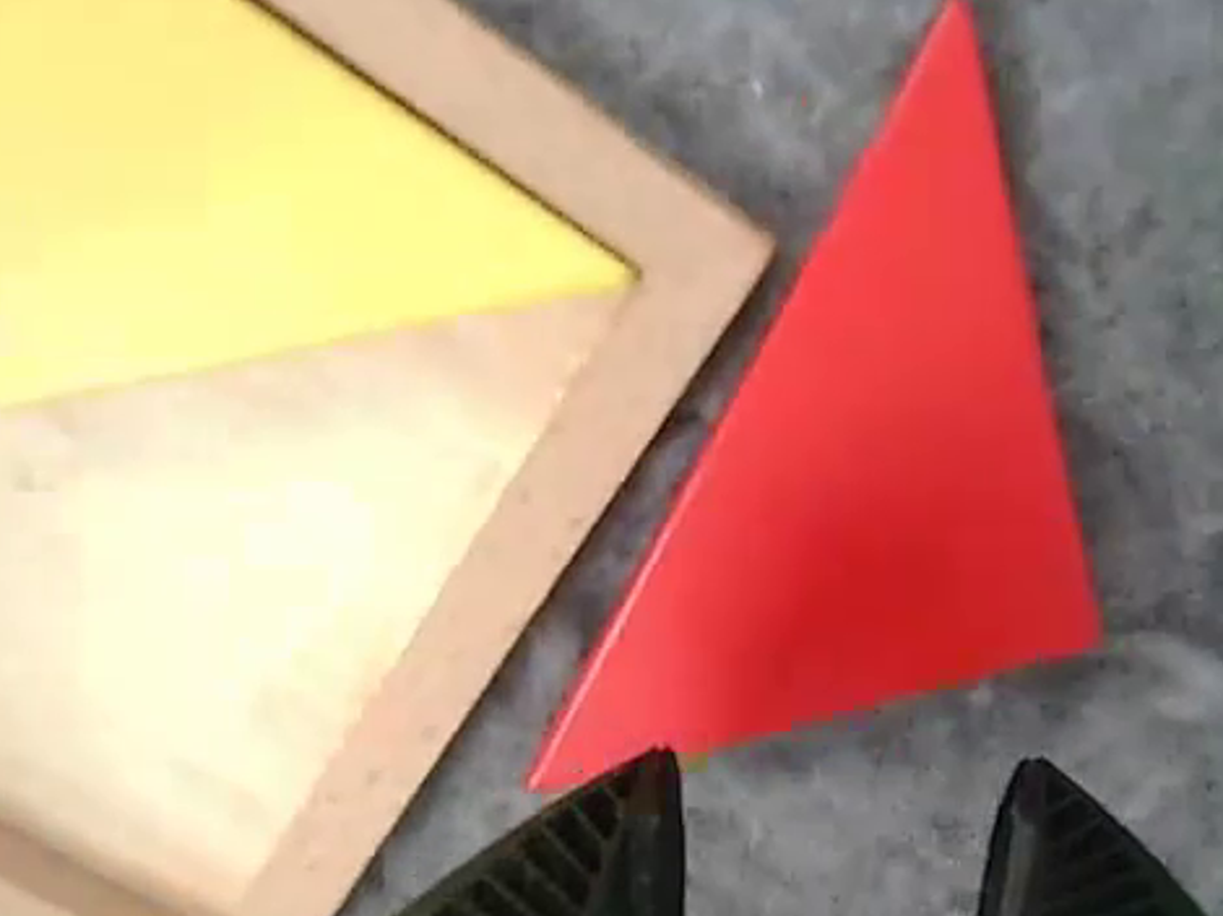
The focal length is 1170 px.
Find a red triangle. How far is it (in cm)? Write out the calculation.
Pixel: (867, 480)
Opposite edges: (736, 388), (1091, 579)
Span in pixels = √((1091 − 736)² + (579 − 388)²) = 403 px
Actual span ≈ 4.6 cm
Depth = focal length × actual span / span in pixels = 1170 × 4.6 / 403 = 13.4 cm
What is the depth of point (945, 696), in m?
0.144
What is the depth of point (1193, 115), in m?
0.125
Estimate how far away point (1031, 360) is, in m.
0.127
